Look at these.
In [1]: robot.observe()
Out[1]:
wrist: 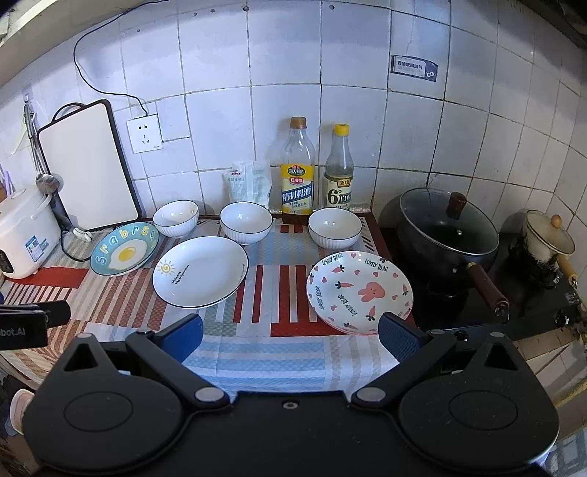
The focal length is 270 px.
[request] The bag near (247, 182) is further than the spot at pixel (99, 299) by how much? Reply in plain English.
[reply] 14.5 centimeters.
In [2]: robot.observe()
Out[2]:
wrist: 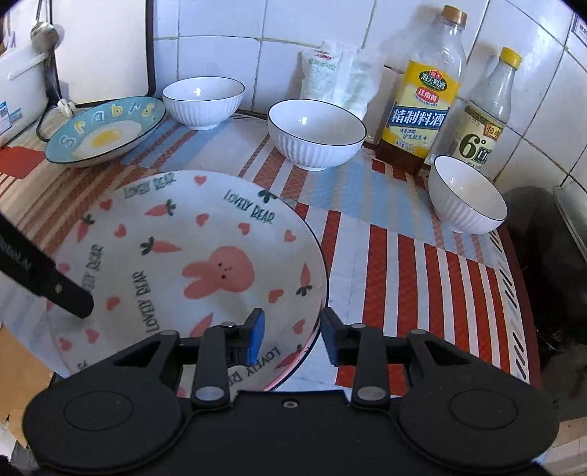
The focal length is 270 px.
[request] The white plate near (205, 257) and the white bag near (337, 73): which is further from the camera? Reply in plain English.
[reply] That would be the white bag.
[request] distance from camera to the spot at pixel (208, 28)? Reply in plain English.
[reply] Depth: 31.2 centimeters.
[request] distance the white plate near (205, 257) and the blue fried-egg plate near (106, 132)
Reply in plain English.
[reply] Just about 32.2 centimeters.
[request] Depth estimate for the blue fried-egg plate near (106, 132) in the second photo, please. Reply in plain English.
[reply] 32.8 centimeters from the camera.
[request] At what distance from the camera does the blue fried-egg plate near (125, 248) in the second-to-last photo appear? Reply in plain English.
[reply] About 62.1 centimeters.
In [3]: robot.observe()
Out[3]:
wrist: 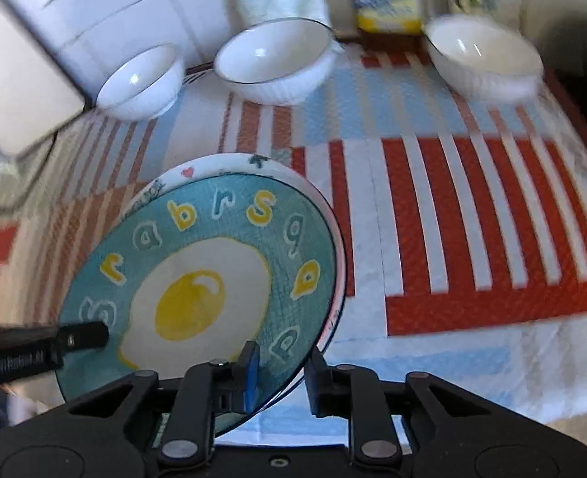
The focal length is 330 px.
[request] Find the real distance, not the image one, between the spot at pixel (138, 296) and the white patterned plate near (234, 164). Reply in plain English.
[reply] ~11.2 centimeters
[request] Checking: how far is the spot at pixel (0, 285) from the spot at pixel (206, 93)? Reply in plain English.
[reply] 39.4 centimeters or so.
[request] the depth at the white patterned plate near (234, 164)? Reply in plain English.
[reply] Somewhere near 21.8 centimeters.
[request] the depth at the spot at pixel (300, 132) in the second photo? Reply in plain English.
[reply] Maybe 33.0 centimeters.
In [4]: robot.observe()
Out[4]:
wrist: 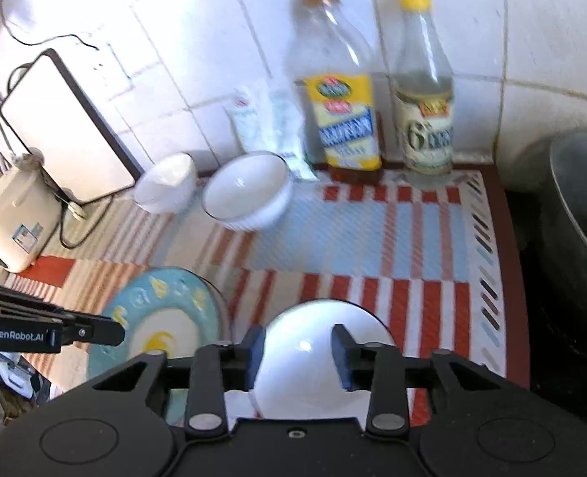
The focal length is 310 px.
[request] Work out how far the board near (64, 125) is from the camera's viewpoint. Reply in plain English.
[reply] 47.8 centimeters or so.
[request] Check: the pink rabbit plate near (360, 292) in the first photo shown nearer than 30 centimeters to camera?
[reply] no
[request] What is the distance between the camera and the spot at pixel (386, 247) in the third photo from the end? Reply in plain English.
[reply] 26.9 centimeters or so.
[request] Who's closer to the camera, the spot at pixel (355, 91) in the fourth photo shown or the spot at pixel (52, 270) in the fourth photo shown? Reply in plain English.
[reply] The spot at pixel (355, 91) in the fourth photo shown is nearer the lens.
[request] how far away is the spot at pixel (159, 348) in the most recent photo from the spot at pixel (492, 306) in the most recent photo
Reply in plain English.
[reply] Around 36.3 centimeters.
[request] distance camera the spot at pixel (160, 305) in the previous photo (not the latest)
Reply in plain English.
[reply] Its depth is about 20.8 centimeters.
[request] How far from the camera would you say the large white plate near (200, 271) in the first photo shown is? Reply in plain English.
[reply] 56.0 centimeters.
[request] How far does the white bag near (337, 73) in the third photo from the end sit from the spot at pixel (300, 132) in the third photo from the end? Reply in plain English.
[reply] Approximately 11.3 centimeters.
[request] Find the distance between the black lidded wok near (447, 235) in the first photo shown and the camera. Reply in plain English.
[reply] About 49.5 centimeters.
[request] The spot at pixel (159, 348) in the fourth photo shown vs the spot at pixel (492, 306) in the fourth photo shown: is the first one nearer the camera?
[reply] no
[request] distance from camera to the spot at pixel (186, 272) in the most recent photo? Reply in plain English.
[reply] I'd say 33.7 centimeters.
